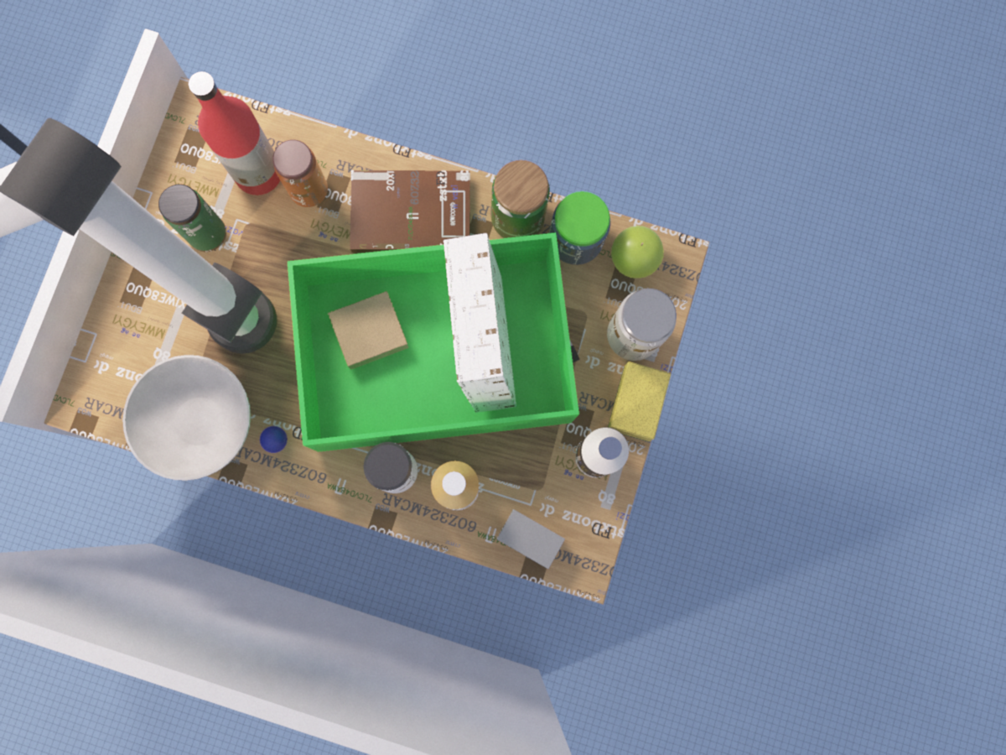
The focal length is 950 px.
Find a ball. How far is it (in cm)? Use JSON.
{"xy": [273, 439], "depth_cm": 138.0}
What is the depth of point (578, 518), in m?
1.411
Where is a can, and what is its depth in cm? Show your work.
Location: (390, 467)
Opposite edges: (364, 458), (415, 475)
Span in pixels = √((415 - 364)² + (475 - 458)²) = 54 px
Physical span ≈ 7.3 cm
Distance from the camera = focal length × physical span / span in pixels = 950 × 7.3 / 54 = 128.4 cm
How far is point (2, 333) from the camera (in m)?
2.174
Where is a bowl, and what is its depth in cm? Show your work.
Location: (186, 418)
Opposite edges: (123, 417), (250, 417)
Span in pixels = 250 - 123 = 127 px
Physical span ≈ 17.6 cm
Distance from the camera = focal length × physical span / span in pixels = 950 × 17.6 / 127 = 131.7 cm
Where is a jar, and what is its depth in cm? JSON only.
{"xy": [192, 217], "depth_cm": 132.3}
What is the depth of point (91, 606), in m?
1.280
